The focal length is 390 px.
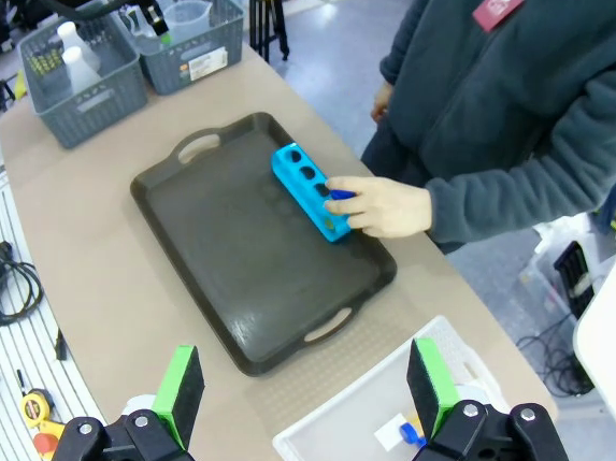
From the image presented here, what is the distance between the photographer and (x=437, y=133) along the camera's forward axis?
64.1 cm

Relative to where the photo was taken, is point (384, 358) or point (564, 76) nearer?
point (564, 76)

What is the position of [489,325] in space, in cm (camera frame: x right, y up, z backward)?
(30.5, -15.6, -59.3)

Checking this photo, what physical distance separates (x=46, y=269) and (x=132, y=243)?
17.1 cm

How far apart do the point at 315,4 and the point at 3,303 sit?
247.2cm

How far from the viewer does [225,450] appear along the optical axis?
486mm

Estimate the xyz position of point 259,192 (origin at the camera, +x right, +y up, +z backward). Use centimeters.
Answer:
(-8.1, 6.4, -65.4)

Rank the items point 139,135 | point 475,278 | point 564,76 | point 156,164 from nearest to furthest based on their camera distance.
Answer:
point 564,76
point 156,164
point 139,135
point 475,278

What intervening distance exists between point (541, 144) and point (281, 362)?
0.523 metres

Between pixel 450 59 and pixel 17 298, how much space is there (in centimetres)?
95.3

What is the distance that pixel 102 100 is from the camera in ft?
2.054

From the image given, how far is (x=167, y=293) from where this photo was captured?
0.573 metres

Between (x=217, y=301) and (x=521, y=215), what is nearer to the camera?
(x=521, y=215)

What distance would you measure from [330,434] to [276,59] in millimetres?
2007

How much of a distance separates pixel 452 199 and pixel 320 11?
7.443 ft

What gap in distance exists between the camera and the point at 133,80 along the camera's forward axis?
63.9cm

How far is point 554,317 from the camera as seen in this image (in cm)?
152.0

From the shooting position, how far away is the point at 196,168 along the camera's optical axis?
0.665 m

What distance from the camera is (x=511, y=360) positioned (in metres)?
0.569

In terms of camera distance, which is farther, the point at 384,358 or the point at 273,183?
the point at 273,183

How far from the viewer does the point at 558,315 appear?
1493 mm

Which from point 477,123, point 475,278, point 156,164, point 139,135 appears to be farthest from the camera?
point 475,278

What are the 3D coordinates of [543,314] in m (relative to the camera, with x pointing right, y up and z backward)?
(1.096, -0.381, -1.559)
